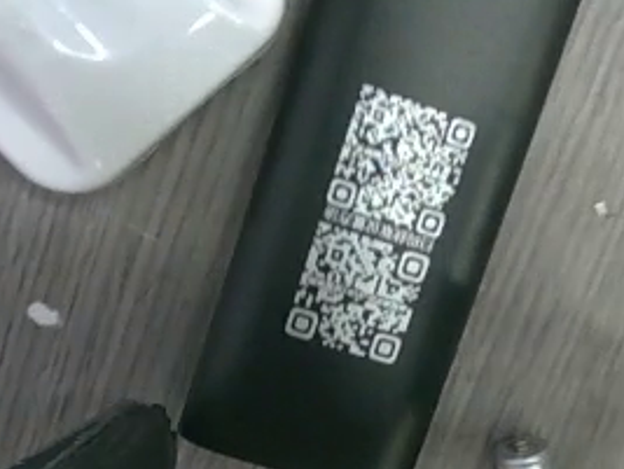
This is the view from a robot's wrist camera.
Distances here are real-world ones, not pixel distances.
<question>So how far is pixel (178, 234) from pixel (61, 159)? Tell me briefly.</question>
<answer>That's roughly 2.5 cm.</answer>
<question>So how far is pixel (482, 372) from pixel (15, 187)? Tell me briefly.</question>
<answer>That's roughly 8.4 cm.</answer>
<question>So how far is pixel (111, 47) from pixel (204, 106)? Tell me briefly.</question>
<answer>That's roughly 2.3 cm.</answer>
